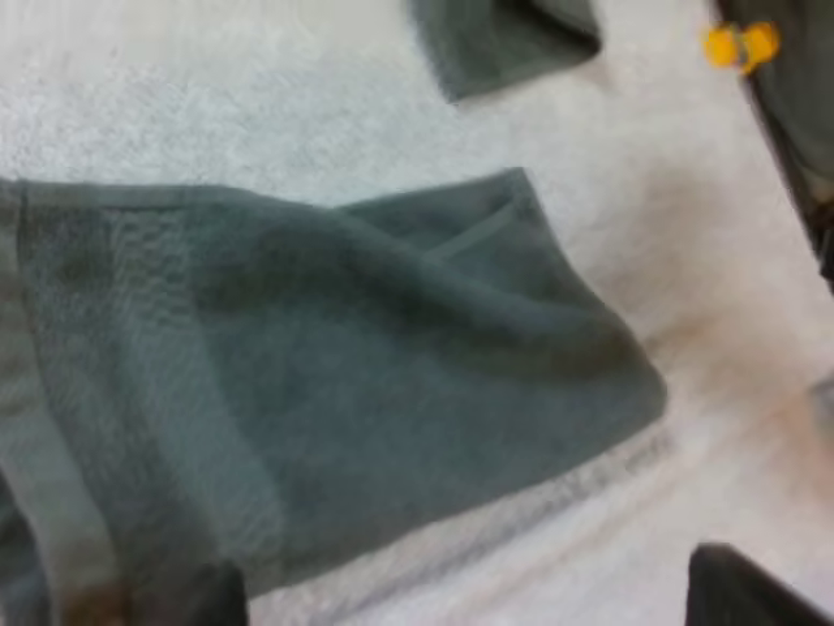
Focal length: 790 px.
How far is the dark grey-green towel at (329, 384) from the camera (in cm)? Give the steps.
Physical span ≈ 14.8 cm
Edges: (325, 211), (334, 566)
Span in the image = √((334 - 325)² + (566 - 211)²) = 355 px
Depth = focal length · physical span / span in the image = 790 · 14.8 / 355 = 32.9 cm
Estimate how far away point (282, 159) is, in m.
0.354
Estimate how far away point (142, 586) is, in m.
0.258
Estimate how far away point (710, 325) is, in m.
0.499
